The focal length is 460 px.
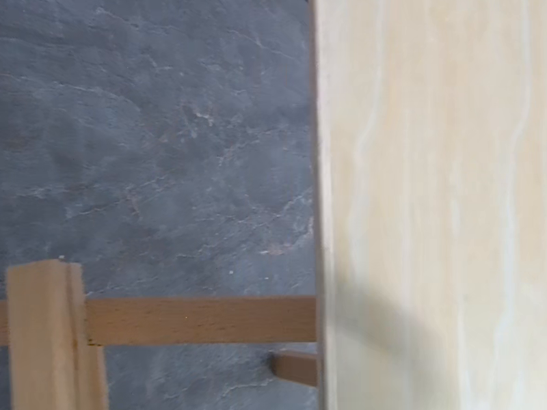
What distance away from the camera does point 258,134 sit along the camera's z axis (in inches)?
17.61

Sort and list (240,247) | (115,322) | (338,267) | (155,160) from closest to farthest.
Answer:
(338,267)
(115,322)
(155,160)
(240,247)

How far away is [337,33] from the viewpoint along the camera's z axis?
12.5 cm

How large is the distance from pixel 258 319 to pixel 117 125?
0.576 feet

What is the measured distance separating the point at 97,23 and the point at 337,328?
27.6cm

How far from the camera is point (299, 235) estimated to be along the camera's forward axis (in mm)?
471

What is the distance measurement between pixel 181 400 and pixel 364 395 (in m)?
0.22

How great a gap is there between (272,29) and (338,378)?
45.6 centimetres

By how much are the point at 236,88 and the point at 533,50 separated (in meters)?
0.33

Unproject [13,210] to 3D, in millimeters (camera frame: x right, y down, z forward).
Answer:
(-127, 2, 249)

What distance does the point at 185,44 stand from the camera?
15.25 inches

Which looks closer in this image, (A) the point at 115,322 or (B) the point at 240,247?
(A) the point at 115,322

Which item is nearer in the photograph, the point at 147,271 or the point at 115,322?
the point at 115,322

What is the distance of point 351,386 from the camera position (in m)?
0.12

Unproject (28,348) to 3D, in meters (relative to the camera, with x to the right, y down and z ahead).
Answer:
(-0.091, 0.051, 0.190)

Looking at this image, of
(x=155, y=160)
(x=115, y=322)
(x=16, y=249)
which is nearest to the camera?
(x=115, y=322)

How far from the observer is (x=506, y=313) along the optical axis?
123 mm

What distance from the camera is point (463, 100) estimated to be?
0.415 feet

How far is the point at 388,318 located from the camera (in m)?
0.12

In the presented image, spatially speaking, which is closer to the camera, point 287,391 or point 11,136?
point 11,136

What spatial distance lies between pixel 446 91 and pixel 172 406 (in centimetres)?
25.6

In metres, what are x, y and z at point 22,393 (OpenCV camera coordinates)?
(-0.092, 0.066, 0.188)

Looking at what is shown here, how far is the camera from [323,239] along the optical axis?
4.78 inches
